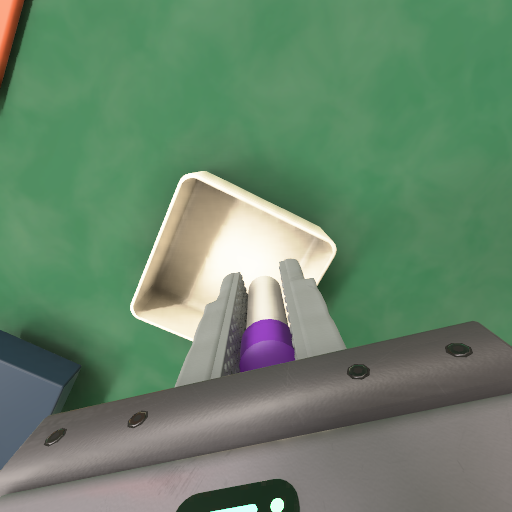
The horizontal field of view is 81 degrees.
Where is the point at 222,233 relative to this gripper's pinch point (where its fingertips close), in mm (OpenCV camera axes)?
(-34, -37, 74)

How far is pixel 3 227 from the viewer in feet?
0.857

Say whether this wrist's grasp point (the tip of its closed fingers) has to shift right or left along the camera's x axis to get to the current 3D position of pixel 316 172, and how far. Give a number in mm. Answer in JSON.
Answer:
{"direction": "right", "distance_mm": 44}

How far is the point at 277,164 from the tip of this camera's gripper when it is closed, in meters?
0.110

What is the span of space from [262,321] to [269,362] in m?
0.018

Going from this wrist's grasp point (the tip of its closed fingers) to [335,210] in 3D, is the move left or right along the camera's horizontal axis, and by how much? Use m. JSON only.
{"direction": "right", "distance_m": 0.062}

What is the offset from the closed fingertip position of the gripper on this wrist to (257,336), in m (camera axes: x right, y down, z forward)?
(-0.005, 0.014, -0.068)

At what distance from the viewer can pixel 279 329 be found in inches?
4.77

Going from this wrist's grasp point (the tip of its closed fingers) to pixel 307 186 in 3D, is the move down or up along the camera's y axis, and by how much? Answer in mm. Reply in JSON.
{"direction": "up", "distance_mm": 75}

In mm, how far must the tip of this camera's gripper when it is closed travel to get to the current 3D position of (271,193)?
96

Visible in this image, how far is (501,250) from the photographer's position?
26.5 centimetres

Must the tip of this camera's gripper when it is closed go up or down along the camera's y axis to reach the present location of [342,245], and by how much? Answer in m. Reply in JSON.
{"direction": "up", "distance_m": 0.026}

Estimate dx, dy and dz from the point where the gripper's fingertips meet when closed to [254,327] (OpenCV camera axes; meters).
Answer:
(-0.006, 0.012, -0.060)

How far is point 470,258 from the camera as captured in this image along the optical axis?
26.7cm

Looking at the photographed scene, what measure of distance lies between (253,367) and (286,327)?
0.022 m

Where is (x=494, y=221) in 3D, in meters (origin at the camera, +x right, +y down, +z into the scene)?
(0.204, -0.029, 0.257)

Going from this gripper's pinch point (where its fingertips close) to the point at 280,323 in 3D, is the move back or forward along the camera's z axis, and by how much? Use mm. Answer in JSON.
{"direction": "back", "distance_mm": 58}

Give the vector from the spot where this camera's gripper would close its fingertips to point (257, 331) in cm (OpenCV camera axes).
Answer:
(-0.5, 1.3, -6.4)

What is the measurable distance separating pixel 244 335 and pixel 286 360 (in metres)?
0.022

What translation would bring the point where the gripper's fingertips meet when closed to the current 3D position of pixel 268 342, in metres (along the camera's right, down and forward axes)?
(-0.001, 0.015, -0.072)
